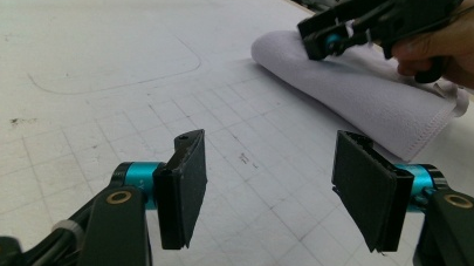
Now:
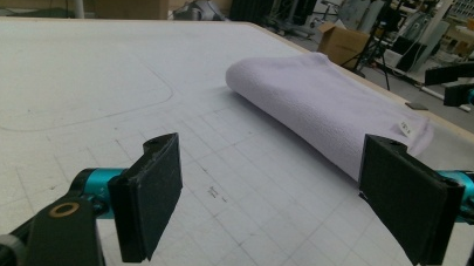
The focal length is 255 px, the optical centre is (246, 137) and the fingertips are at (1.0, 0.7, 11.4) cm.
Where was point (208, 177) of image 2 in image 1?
[239, 144]
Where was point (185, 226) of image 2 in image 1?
[218, 189]
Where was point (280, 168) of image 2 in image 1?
[309, 139]
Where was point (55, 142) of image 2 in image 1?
[94, 105]
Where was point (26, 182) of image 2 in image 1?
[71, 140]
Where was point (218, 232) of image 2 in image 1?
[250, 196]
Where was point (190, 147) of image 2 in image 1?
[220, 115]
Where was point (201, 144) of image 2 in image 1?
[231, 113]
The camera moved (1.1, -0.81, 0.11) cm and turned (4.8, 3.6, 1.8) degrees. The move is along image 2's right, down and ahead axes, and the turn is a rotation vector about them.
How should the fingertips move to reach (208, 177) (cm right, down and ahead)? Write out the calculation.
In image 1: (239, 144)
Lens distortion: small
With the camera's turn undone = (239, 144) rotated by (-4.8, -3.6, -1.8) degrees = (223, 166)
Disparity in x = 223 - 208 = 15 px
Pixels from centre = 223 - 246 = -23 px
Depth = (focal length × move right - pixels from centre × move ahead) / disparity = (255 × 1.1 - (-23) × 0.11) / 15 = (280.5 - (-2.53)) / 15 = 283.03 / 15 = 18.9 cm
Right of the camera = (x - centre x) × depth / focal length = (208 - 246) × 18.9 / 255 = -2.8 cm
Down from the camera = (y - centre y) × depth / focal length = (177 - 137) × 18.9 / 255 = 3.0 cm
Offset = (right, down, depth) - fingertips = (-2.8, 3.0, 18.9) - (1.0, 0.7, 11.4) = (-3.8, 2.3, 7.5) cm
Between the fingers? no
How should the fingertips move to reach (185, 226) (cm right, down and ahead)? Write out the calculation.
In image 1: (218, 189)
Lens distortion: small
With the camera's turn undone = (218, 189) rotated by (-4.8, -3.6, -1.8) degrees = (203, 213)
Disparity in x = 203 - 185 = 18 px
Pixels from centre = 203 - 246 = -43 px
Depth = (focal length × move right - pixels from centre × move ahead) / disparity = (255 × 1.1 - (-43) × 0.11) / 18 = (280.5 - (-4.73)) / 18 = 285.23 / 18 = 15.8 cm
Right of the camera = (x - centre x) × depth / focal length = (185 - 246) × 15.8 / 255 = -3.8 cm
Down from the camera = (y - centre y) × depth / focal length = (226 - 137) × 15.8 / 255 = 5.5 cm
Offset = (right, down, depth) - fingertips = (-3.8, 5.5, 15.8) - (1.0, 0.7, 11.4) = (-4.8, 4.8, 4.4) cm
Between the fingers? no
